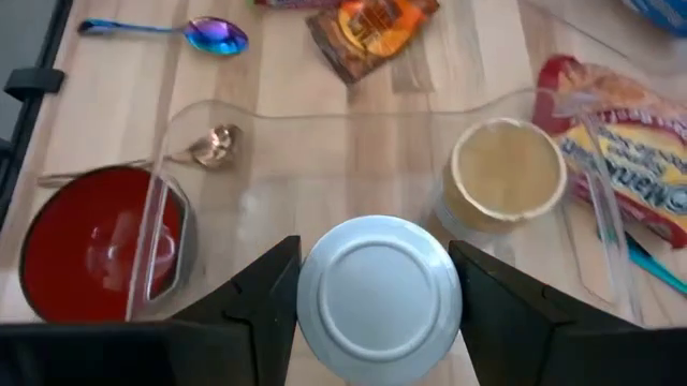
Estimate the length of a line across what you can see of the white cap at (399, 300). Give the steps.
Physical span ≈ 4.2 cm
Edges: (297, 300), (461, 300)
Span in the image = 461 - 297 = 164 px
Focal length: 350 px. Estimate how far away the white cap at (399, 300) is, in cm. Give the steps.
Distance from the camera = focal length * physical span / span in the image = 350 * 4.2 / 164 = 9.0 cm
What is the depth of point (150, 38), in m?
0.380
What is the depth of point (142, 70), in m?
0.366
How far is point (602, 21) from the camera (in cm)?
33.7
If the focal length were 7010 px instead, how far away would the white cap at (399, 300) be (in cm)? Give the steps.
Distance from the camera = focal length * physical span / span in the image = 7010 * 4.2 / 164 = 179.5 cm
